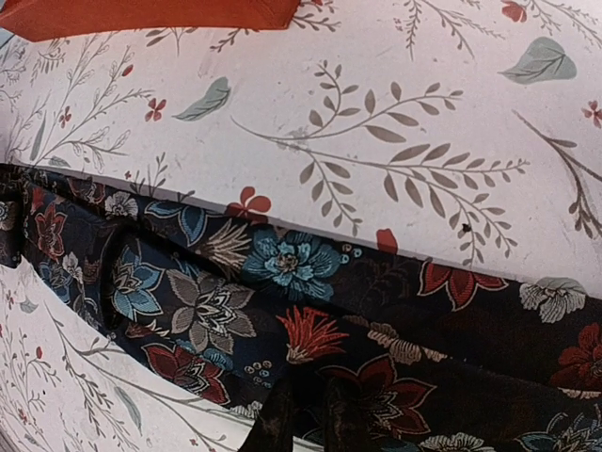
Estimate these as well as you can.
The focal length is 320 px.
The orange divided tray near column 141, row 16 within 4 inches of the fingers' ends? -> no
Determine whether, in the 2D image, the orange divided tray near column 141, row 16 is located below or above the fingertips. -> above
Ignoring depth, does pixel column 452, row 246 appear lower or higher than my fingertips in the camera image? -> higher
